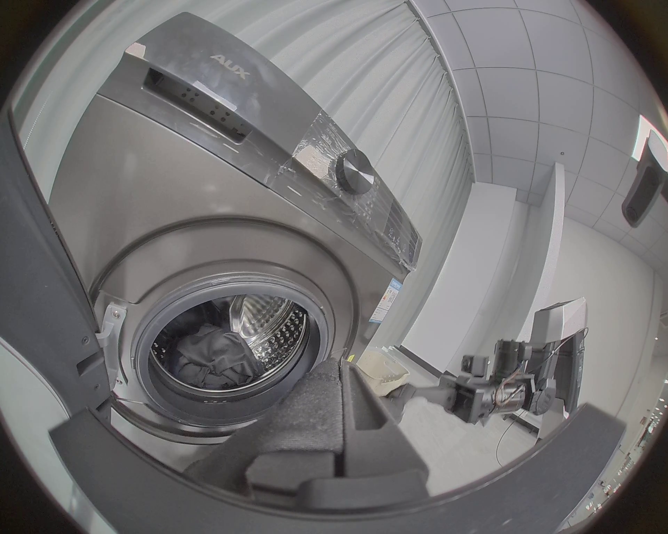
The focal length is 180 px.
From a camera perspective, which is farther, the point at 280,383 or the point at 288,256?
the point at 280,383

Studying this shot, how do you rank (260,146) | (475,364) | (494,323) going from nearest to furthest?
1. (260,146)
2. (475,364)
3. (494,323)

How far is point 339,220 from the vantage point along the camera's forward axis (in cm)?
23.4

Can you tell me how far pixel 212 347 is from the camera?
35.1 cm

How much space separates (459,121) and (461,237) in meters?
1.534

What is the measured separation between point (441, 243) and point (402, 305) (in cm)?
94.3

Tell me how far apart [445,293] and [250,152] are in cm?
265.3

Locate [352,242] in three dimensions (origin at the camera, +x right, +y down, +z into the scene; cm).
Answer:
(3.0, -3.5, 26.6)

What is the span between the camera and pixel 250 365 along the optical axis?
1.233 feet

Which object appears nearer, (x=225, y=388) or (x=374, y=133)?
(x=225, y=388)

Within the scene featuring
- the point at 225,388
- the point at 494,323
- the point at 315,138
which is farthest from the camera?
the point at 494,323

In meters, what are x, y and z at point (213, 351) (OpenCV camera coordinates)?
(-0.273, 0.194, 0.345)

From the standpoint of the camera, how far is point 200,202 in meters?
0.137

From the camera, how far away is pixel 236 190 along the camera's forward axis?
152mm

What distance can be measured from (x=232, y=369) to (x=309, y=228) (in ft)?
1.232

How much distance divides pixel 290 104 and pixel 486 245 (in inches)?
112.88

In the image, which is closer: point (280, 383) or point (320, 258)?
point (320, 258)

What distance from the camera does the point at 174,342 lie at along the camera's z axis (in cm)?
31.6

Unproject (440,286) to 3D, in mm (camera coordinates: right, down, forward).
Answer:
(1492, 280, 2253)

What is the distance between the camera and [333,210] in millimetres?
223

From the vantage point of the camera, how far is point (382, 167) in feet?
3.276

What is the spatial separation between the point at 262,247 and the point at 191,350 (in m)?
0.341

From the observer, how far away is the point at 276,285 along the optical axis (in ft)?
0.717
